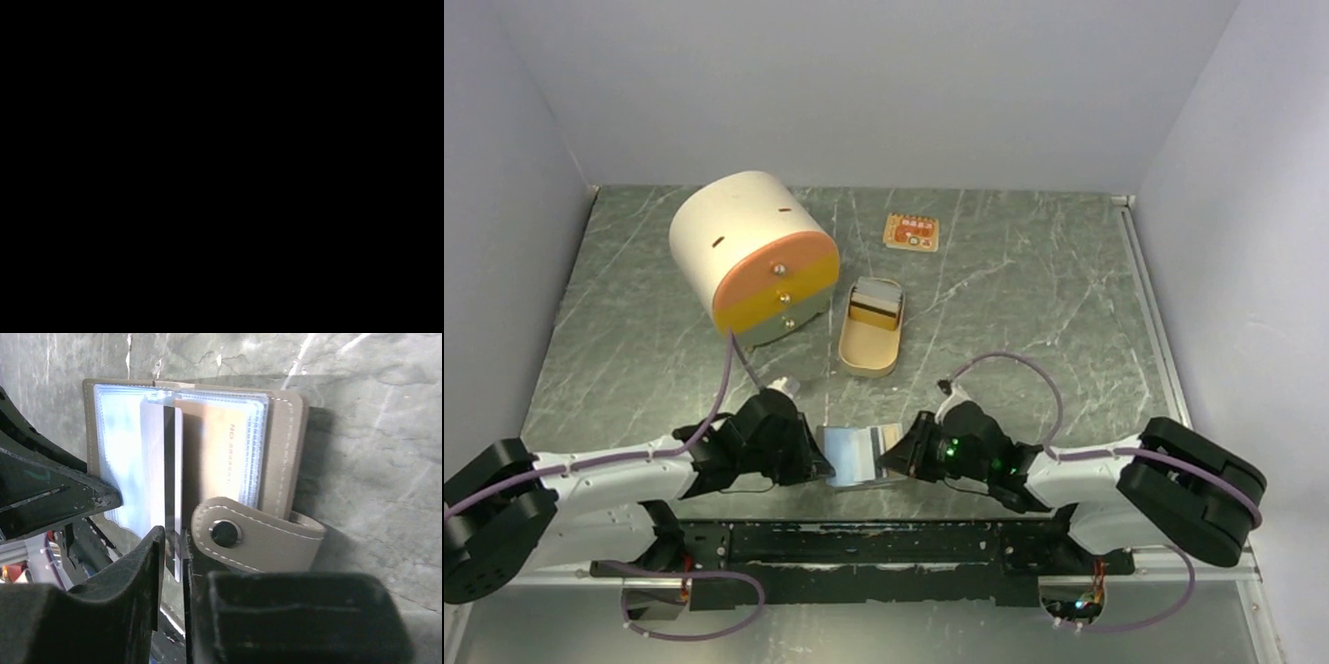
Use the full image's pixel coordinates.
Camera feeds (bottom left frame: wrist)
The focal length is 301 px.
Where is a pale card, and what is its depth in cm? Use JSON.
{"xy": [160, 471], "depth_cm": 15.6}
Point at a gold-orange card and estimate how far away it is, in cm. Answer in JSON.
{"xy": [219, 450], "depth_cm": 12.4}
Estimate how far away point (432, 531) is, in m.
0.08
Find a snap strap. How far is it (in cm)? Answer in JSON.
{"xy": [260, 533], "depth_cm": 10.7}
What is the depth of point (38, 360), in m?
0.36
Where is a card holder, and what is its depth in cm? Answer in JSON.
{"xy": [273, 450], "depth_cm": 10.5}
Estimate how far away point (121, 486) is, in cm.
19.9
